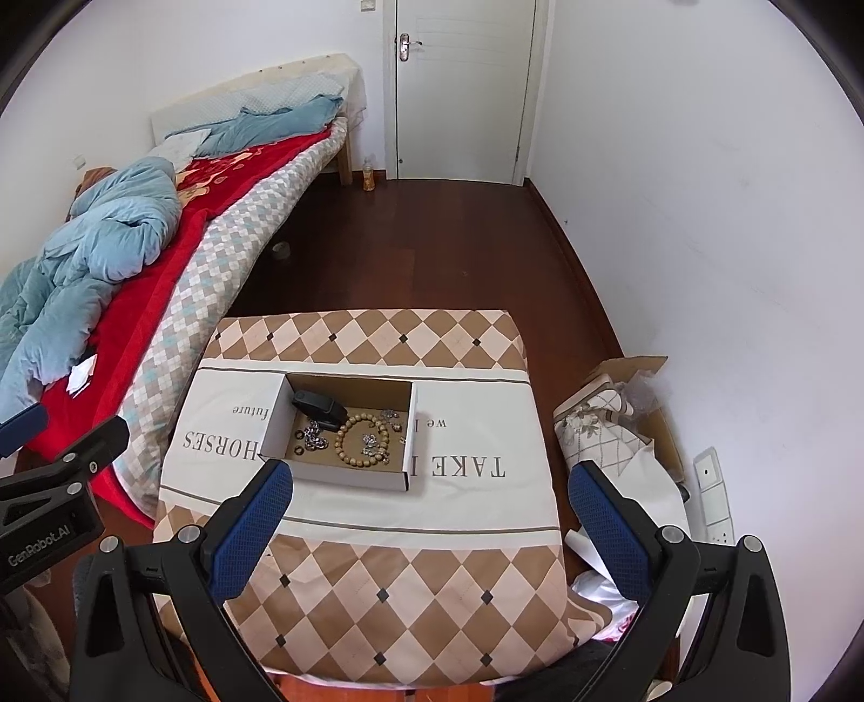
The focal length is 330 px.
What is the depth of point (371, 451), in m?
0.427
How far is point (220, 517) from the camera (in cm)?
7.2
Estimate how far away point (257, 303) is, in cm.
124.5
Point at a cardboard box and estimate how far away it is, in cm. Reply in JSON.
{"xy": [345, 474], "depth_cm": 36.1}
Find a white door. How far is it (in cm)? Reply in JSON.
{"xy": [459, 86], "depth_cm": 145.7}
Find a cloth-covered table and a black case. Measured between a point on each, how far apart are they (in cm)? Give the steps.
Cloth-covered table: at (378, 567), depth ≈ 33.8 cm
Black case: at (318, 405), depth ≈ 41.2 cm
Gap across the image ≈ 20.3 cm
Depth gap = 41.2 − 33.8 = 7.4 cm
Straight-line distance = √(gap across the image² + depth gap²) = √(20.3² + 7.4²) = 21.6 cm
